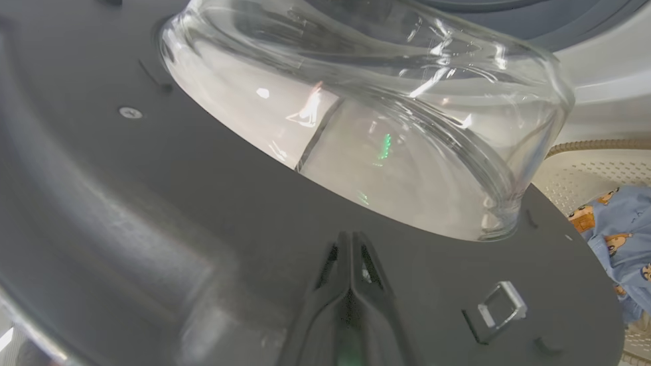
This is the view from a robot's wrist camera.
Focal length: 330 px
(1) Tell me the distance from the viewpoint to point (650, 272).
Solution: 13.2 inches.
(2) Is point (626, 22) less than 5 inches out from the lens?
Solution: No.
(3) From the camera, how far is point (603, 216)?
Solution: 16.3 inches.
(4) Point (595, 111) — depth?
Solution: 12.9 inches.
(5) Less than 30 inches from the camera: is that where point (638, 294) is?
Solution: Yes.
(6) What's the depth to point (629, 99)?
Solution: 11.2 inches.
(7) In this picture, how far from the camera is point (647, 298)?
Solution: 13.5 inches.
